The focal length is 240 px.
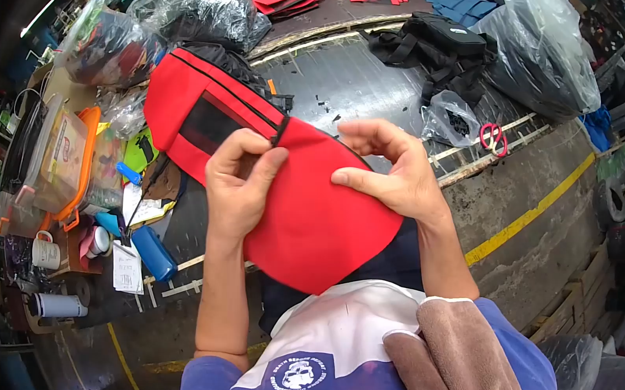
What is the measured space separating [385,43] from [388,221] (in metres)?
0.604

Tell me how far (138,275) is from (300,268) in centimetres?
47.3

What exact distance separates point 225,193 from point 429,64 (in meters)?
0.686

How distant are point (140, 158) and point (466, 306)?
83.8 cm

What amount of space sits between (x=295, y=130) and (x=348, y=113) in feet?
1.287

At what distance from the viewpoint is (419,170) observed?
23.9 centimetres

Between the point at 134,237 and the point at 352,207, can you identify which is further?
the point at 134,237

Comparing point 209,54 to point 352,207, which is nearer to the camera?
point 352,207

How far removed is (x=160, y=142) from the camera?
1.589ft

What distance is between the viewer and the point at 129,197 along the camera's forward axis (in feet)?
1.853

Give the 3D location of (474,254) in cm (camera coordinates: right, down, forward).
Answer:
(90.9, 33.2, 110.4)

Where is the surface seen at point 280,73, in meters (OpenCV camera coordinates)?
(-0.100, -0.362, 0.650)

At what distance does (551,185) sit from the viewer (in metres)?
1.172

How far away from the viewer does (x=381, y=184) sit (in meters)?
0.249

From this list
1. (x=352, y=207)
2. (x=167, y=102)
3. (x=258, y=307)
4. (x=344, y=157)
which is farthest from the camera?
(x=258, y=307)

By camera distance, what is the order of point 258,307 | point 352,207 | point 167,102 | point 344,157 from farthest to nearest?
point 258,307
point 167,102
point 352,207
point 344,157

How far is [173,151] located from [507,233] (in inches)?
66.96

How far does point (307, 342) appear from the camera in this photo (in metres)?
0.301

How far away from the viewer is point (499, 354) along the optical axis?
0.443ft

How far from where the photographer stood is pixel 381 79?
61.6cm

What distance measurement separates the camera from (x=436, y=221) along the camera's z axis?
253 mm

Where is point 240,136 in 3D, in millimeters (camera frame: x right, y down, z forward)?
(-75, -61, 238)
